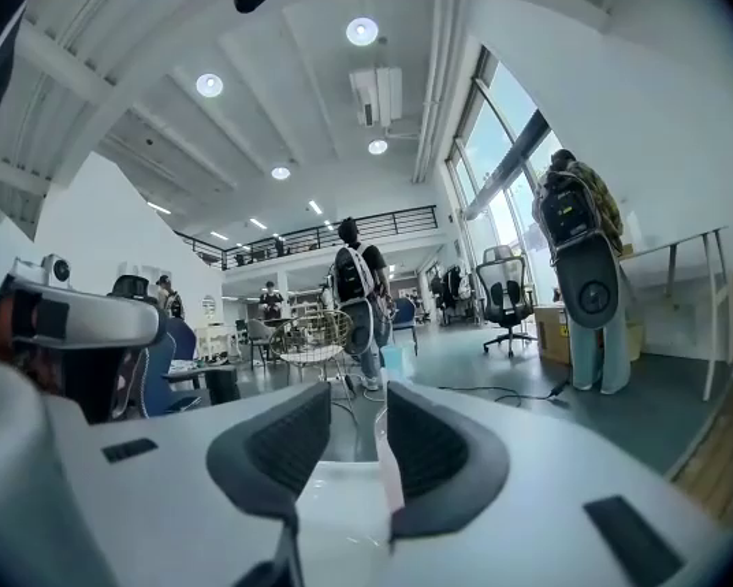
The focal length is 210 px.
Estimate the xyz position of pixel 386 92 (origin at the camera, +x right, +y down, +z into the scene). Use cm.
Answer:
(46.4, -410.2, 316.4)

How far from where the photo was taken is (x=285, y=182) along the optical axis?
19.861 ft

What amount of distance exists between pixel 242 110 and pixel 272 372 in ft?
19.117

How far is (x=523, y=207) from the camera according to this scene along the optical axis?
2592 millimetres

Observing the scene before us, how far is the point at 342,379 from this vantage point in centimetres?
193.2

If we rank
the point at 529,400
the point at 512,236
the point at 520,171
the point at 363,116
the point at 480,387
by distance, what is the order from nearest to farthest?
the point at 529,400 < the point at 480,387 < the point at 520,171 < the point at 512,236 < the point at 363,116

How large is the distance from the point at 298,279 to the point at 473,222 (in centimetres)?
490.1

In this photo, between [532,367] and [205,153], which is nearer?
[532,367]

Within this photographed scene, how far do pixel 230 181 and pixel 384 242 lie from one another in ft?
18.083

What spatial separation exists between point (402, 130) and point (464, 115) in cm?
167.9

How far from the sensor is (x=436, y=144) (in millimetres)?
4261

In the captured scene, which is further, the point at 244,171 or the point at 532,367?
the point at 244,171

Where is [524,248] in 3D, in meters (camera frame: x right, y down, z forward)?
(2.483, -0.676, 2.773)

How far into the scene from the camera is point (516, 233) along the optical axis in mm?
2931

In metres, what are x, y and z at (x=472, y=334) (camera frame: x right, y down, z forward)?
(1.764, 0.692, 3.236)

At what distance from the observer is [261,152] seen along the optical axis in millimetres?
4920

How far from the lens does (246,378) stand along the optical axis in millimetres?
2399

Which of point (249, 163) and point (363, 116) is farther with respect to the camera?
point (249, 163)

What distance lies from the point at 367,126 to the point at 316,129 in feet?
6.049

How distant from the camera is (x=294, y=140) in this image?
4715mm

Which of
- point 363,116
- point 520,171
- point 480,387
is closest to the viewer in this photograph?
point 480,387

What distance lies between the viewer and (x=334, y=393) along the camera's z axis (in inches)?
65.30

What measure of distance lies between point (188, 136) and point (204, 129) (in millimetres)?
547
